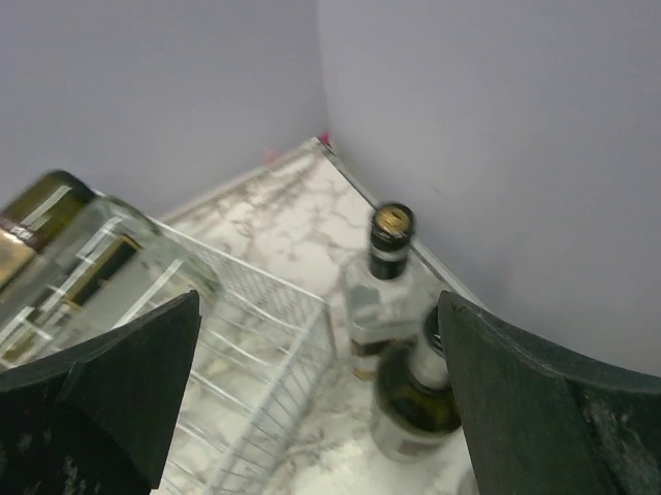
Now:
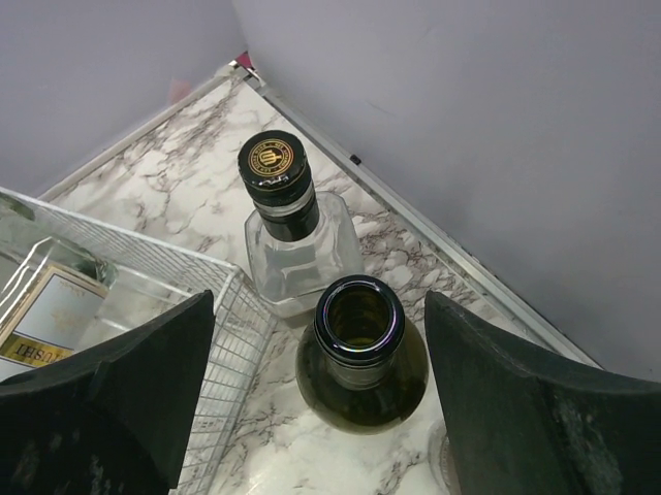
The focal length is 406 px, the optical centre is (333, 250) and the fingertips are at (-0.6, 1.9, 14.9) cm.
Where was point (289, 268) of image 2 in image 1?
[378, 302]
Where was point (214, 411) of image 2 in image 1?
[270, 429]
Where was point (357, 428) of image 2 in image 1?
[418, 433]
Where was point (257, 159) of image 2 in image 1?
[382, 220]
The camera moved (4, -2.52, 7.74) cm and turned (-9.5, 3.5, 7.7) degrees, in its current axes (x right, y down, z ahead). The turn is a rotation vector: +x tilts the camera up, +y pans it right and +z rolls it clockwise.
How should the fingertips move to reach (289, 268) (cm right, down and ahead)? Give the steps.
Same point in image 1: (378, 302)
Lens distortion: small
With the camera's turn undone = (378, 302) rotated by (9.5, -3.5, -7.7) degrees = (355, 230)
Shift in x = 355 - 289 = 66 px
Pixels from centre = 355 - 333 = 22 px
Depth = (focal length * move right - pixels from centre * move ahead) / shift = (406 * 4 - 22 * 7.74) / 66 = (1624 - 170.28) / 66 = 1453.72 / 66 = 22.0 cm
Right of the camera = (x - centre x) * depth / focal length = (289 - 333) * 22.0 / 406 = -2.4 cm
Down from the camera = (y - centre y) * depth / focal length = (268 - 250) * 22.0 / 406 = 1.0 cm
Offset = (right, down, depth) - fingertips = (-2.4, 1.0, 22.0) - (-0.6, 1.9, 14.9) = (-1.8, -0.9, 7.1) cm
Would the fingertips close on that exact spot? no
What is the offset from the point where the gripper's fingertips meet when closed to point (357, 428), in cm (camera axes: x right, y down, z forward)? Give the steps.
Same point in image 1: (418, 433)
Lens distortion: small
With the camera's turn undone = (418, 433) rotated by (9.5, -3.5, -7.7) degrees = (406, 345)
Shift in y = 345 - 428 = -83 px
Pixels from centre = 345 - 250 = 95 px
Depth = (focal length * move down - pixels from centre * move ahead) / shift = (406 * (-2.52) - 95 * 7.74) / (-83) = (-1023.12 - 735.3) / (-83) = -1758.42 / (-83) = 21.2 cm
Right of the camera = (x - centre x) * depth / focal length = (357 - 333) * 21.2 / 406 = 1.3 cm
Down from the camera = (y - centre y) * depth / focal length = (428 - 250) * 21.2 / 406 = 9.3 cm
Offset = (right, down, depth) - fingertips = (1.3, 9.3, 21.2) - (-0.6, 1.9, 14.9) = (1.9, 7.4, 6.3) cm
Would the fingertips close on that exact spot? no
